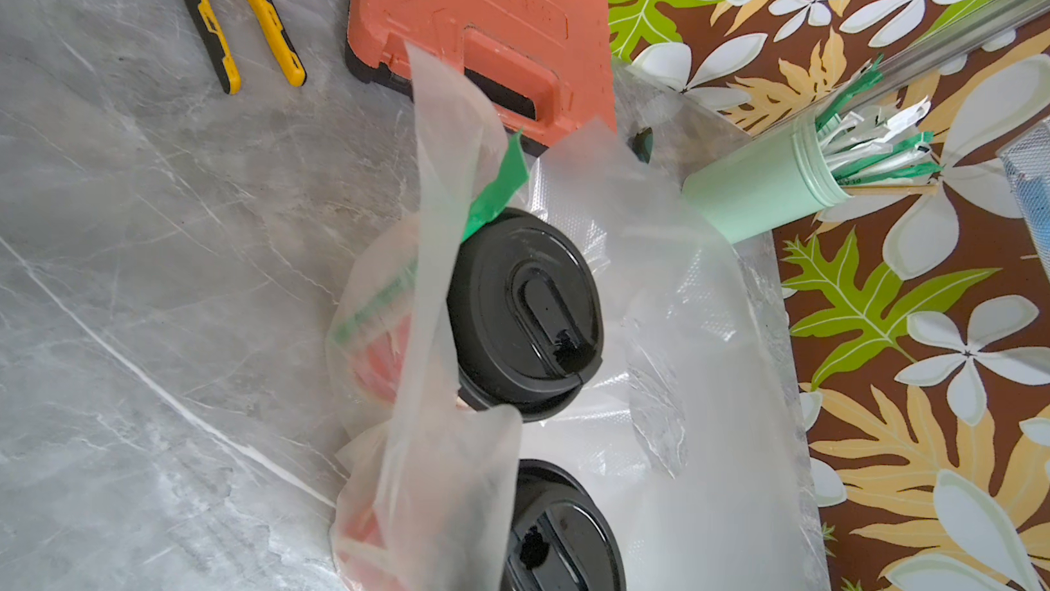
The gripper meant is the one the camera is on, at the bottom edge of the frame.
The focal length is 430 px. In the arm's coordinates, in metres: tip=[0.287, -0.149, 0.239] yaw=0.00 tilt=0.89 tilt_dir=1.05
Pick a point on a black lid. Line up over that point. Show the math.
Black lid: pixel (521, 299)
Going straight down, the gripper lands at: (294, 507)
Offset right in the image ≈ 0.049 m
Offset up in the image ≈ 0.086 m
Image right, in the arm's axes = (cos(yaw), sin(yaw)) = (cos(0.00), sin(0.00)) = (1.000, 0.000)
Image up, in the arm's axes = (-sin(yaw), cos(yaw)) = (0.000, 1.000)
Move = offset right · image right + offset up · image up = 0.049 · (1.000, 0.000) + 0.086 · (0.000, 1.000) = (0.049, 0.086) m
Target = tip + move = (0.287, -0.149) + (0.049, 0.086) = (0.336, -0.063) m
Distance to move = √(0.049² + 0.086²) = 0.099 m
Lined up already (within 0.02 m)? 0.099 ≥ 0.02, so no
